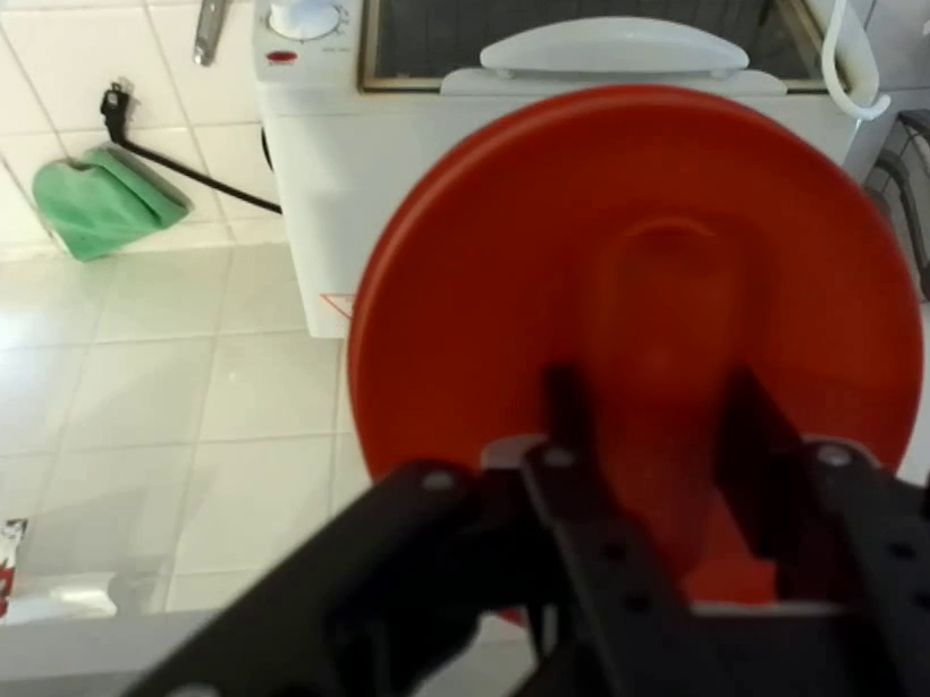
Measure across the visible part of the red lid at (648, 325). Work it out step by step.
Actual span ≈ 11.9 cm
Edge pixels: (388, 225), (911, 426)
Span in pixels = √((911 − 388)² + (426 − 225)²) = 560 px
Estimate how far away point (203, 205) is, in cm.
77.4
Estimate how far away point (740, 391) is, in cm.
15.6
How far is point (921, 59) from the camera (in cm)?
68.3
